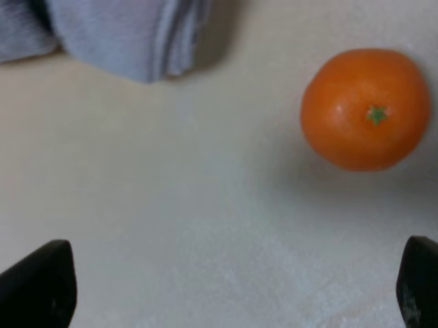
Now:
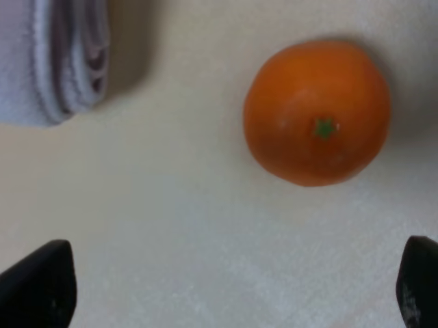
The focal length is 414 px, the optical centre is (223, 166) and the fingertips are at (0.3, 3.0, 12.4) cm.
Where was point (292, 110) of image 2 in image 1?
[353, 96]
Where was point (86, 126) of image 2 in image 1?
[167, 90]
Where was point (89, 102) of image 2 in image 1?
[183, 66]
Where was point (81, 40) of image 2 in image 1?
[194, 12]
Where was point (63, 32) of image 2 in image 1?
[185, 2]
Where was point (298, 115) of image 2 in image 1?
[356, 101]
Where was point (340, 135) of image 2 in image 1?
[389, 122]
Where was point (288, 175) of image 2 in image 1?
[338, 155]
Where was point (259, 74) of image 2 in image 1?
[323, 67]
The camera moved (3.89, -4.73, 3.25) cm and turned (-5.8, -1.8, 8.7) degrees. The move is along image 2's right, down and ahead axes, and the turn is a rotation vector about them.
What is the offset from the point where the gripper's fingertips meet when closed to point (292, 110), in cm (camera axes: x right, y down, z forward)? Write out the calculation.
Same point in image 1: (353, 96)
Lens distortion: small
With the camera's turn undone = (353, 96) rotated by (5.8, 1.8, -8.7) degrees = (355, 30)
Parallax in y = 30 - 110 = -80 px
Pixels from centre = 30 - 166 = -136 px
Depth = (focal length · move down - pixels from centre · move ahead) / parallax = (414 · (-4.73) - (-136) · 3.25) / (-80) = (-1958.22 - (-442)) / (-80) = -1516.22 / (-80) = 19.0 cm
Right of the camera = (x - centre x) · depth / focal length = (292 - 223) · 19.0 / 414 = 3.2 cm
Down from the camera = (y - centre y) · depth / focal length = (110 - 166) · 19.0 / 414 = -2.6 cm
Offset = (right, down, depth) - fingertips = (3.2, -2.6, 19.0) - (0.3, 3.0, 12.4) = (2.9, -5.6, 6.6) cm
Is that point where the fingertips would close? no
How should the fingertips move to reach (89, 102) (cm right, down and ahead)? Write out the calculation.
Same point in image 1: (183, 66)
Lens distortion: small
With the camera's turn undone = (183, 66) rotated by (5.8, 1.8, -8.7) degrees = (177, 27)
Parallax in x = 177 - 89 = 88 px
Pixels from centre = 177 - 223 = -46 px
Depth = (focal length · move right - pixels from centre · move ahead) / parallax = (414 · 3.89 - (-46) · 3.25) / 88 = (1610.46 - (-149.5)) / 88 = 1759.96 / 88 = 20.0 cm
Right of the camera = (x - centre x) · depth / focal length = (89 - 223) · 20.0 / 414 = -6.5 cm
Down from the camera = (y - centre y) · depth / focal length = (102 - 166) · 20.0 / 414 = -3.1 cm
Offset = (right, down, depth) - fingertips = (-6.5, -3.1, 20.0) - (0.3, 3.0, 12.4) = (-6.8, -6.1, 7.6) cm
Is that point where the fingertips would close? no
